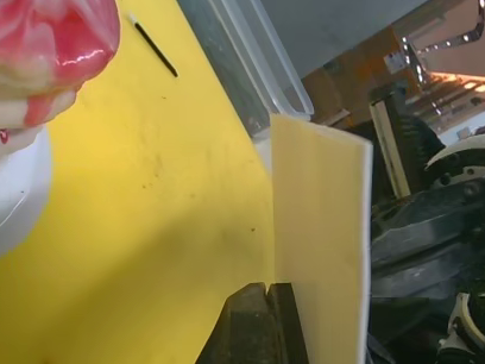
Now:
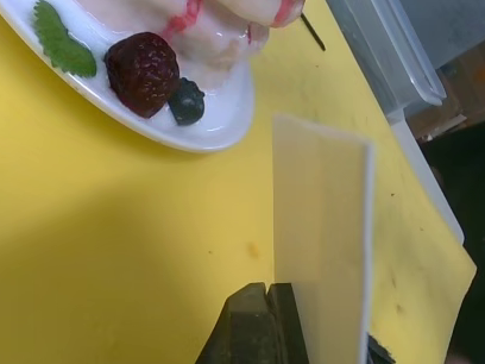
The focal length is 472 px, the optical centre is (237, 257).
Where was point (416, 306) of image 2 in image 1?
hidden
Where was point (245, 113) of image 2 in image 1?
[30, 201]
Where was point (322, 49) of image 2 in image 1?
[173, 75]
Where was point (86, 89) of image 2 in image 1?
out of view
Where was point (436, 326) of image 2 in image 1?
hidden
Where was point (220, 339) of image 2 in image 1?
on the gripper
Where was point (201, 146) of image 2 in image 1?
out of view
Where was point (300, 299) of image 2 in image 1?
on the gripper
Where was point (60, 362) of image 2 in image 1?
out of view
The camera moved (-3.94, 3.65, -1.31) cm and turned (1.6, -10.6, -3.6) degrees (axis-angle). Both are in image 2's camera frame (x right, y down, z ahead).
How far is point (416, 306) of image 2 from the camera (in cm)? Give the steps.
In image 1: hidden, so can't triangulate
Depth by eye ≈ 28.9 cm
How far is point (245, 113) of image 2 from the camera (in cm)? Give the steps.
In image 1: (30, 201)
Lens distortion: small
With the camera's turn undone = (30, 201) rotated by (-1.6, 10.6, 3.6) degrees = (131, 208)
Parallax in x = 131 - 245 = -114 px
Pixels from centre = 131 - 237 = -106 px
Depth = (focal length · move right - pixels from centre · move ahead) / parallax = (472 · (-3.94) - (-106) · (-1.31)) / (-114) = (-1859.68 - 138.86) / (-114) = -1998.54 / (-114) = 17.5 cm
